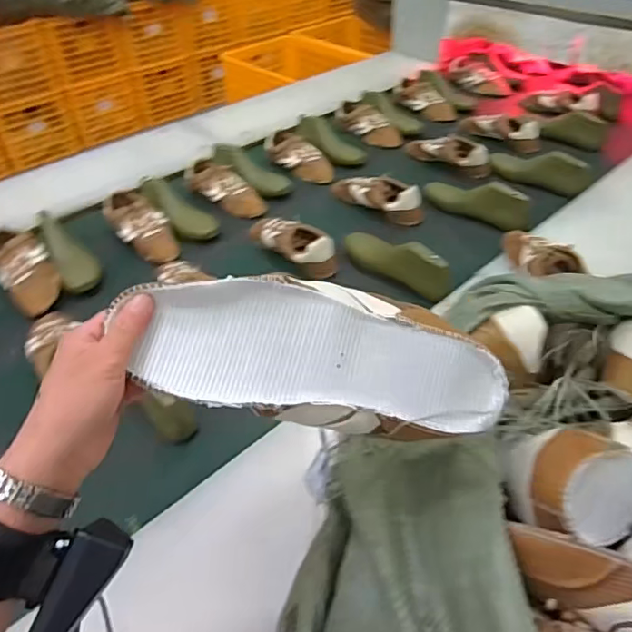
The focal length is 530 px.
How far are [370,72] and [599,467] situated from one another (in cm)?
183.7

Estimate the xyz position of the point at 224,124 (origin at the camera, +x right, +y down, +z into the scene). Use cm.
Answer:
(-27.2, -57.8, 157.1)

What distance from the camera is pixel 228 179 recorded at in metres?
1.317

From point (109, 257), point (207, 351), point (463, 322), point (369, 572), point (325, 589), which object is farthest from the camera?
point (109, 257)

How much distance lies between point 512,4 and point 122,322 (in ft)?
5.918

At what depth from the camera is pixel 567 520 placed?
389mm

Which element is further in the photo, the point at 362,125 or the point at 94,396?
the point at 362,125

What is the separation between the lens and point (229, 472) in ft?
2.454

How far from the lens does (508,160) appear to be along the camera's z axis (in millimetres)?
1336

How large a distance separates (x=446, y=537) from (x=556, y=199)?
1067mm

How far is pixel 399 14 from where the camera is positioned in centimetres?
191.8

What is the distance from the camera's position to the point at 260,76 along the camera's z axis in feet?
7.400

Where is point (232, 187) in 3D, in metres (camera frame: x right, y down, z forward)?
(-0.204, -0.322, 1.306)

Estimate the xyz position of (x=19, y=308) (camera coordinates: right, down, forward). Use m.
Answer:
(-0.571, -0.020, 1.052)

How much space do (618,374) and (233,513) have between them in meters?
0.486

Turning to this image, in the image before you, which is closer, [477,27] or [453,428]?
[453,428]

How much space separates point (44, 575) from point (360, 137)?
1.458 meters

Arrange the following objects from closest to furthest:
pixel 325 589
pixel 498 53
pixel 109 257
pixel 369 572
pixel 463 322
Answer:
1. pixel 369 572
2. pixel 325 589
3. pixel 463 322
4. pixel 109 257
5. pixel 498 53

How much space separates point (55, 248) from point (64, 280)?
82 millimetres

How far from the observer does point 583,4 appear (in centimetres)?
148.9

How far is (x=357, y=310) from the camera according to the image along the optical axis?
371 millimetres

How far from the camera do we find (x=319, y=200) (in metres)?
1.349
